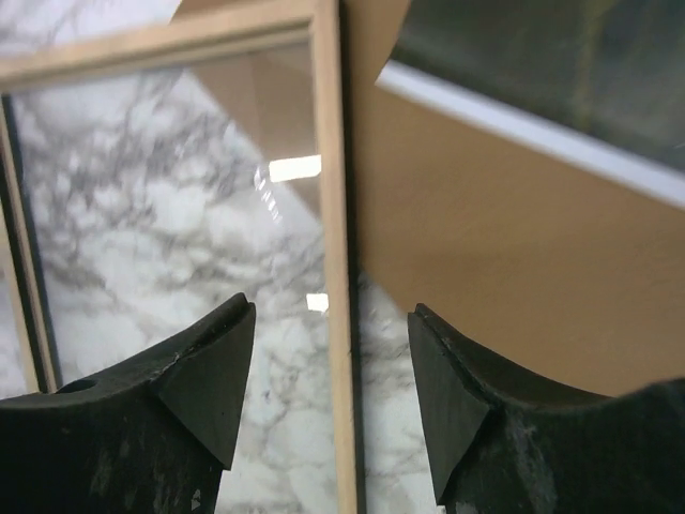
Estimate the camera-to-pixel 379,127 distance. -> approx. 0.25 m
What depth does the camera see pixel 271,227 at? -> approx. 0.29 m
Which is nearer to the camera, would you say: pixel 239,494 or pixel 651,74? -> pixel 651,74
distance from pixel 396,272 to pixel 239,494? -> approx. 0.25 m
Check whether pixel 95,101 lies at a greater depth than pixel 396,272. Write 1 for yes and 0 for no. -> 1
